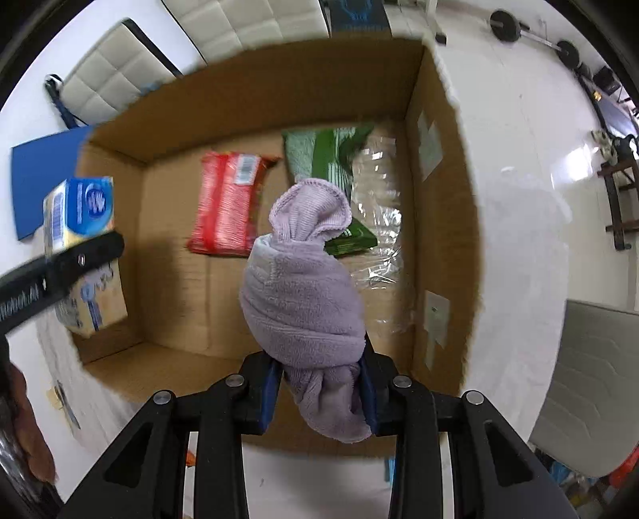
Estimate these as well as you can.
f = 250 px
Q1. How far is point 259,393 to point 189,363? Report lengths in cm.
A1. 18.5 centimetres

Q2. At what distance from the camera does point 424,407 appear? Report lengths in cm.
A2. 6.3 centimetres

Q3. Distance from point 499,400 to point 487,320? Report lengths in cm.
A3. 10.7 centimetres

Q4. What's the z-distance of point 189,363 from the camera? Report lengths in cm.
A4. 21.2 centimetres

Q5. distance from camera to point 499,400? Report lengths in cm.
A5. 19.6 centimetres

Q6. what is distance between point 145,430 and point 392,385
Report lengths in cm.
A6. 8.5 centimetres

